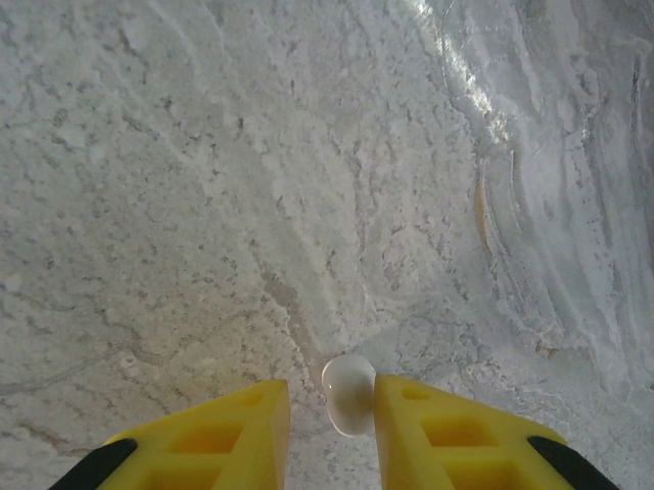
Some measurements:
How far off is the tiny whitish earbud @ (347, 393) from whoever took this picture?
About 10.4 cm
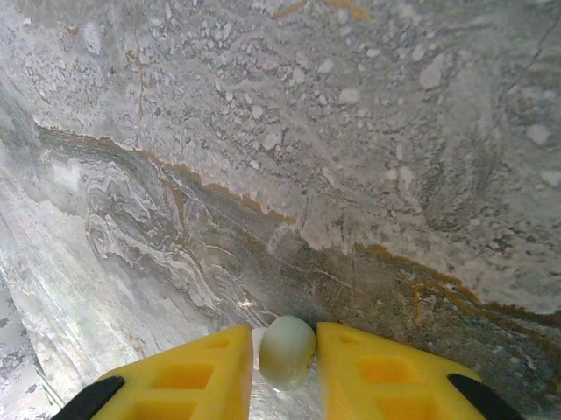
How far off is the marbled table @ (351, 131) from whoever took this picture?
About 6.9 cm
